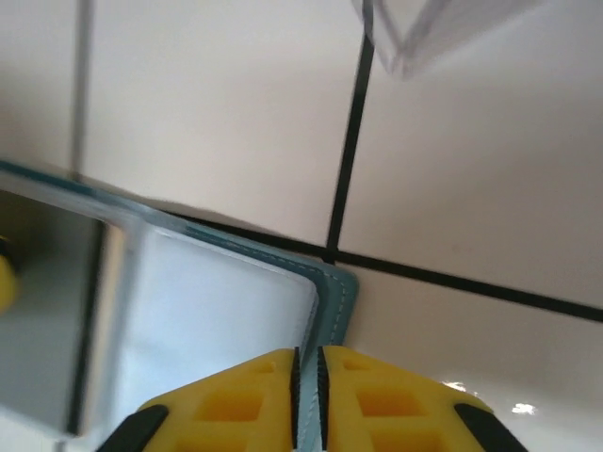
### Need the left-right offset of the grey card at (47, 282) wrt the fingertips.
9.5 cm to the left

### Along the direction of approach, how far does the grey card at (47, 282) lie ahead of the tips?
~4.4 cm

